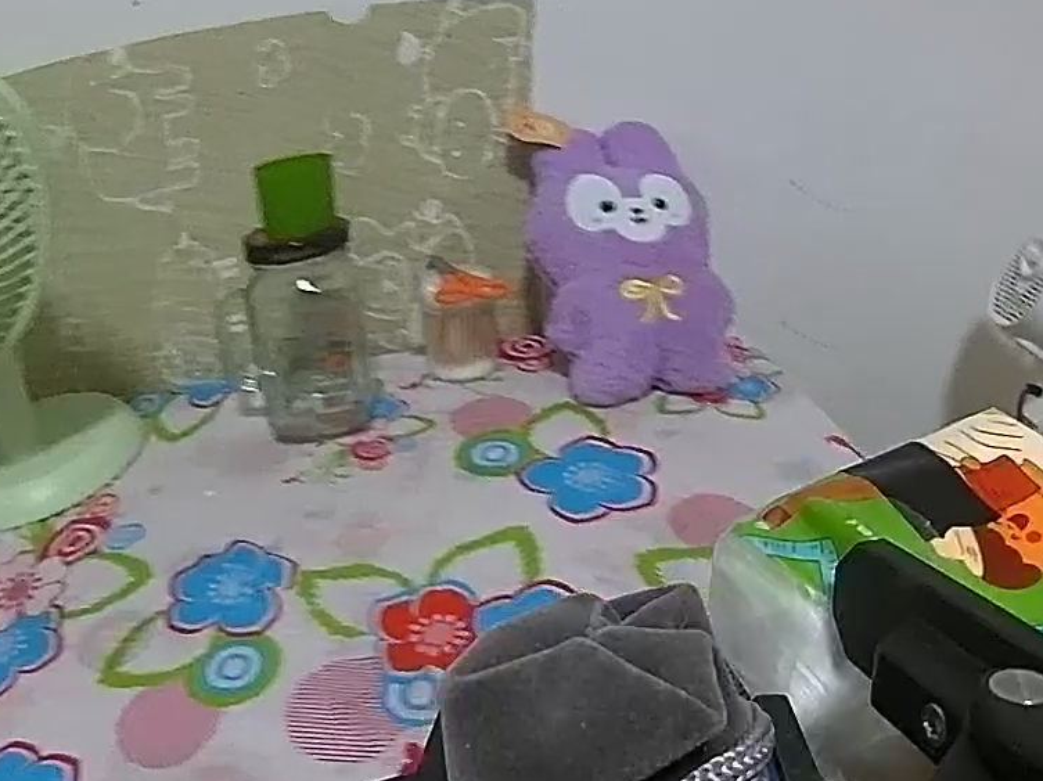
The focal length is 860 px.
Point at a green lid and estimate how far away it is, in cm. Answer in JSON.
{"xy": [297, 195], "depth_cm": 47.8}
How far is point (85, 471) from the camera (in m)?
0.499
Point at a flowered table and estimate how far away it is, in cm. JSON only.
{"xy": [75, 658], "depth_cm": 36.9}
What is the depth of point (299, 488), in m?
0.501
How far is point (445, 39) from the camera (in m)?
0.565
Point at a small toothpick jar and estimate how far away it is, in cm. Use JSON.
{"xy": [461, 320], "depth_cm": 59.9}
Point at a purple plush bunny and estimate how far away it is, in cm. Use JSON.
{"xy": [630, 256], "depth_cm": 57.0}
